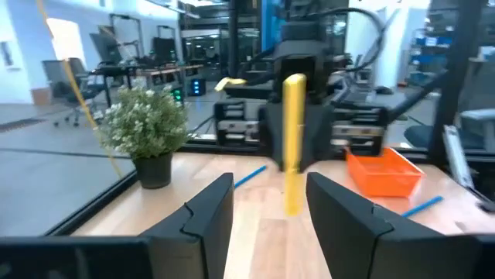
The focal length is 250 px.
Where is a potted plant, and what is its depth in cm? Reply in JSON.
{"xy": [143, 130], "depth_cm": 46.0}
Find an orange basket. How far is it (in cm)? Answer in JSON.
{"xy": [385, 175], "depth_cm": 48.1}
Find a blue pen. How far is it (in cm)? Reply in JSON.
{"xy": [437, 198], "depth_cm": 48.8}
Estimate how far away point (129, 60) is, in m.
3.956
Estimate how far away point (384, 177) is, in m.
0.484
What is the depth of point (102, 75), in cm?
385.2
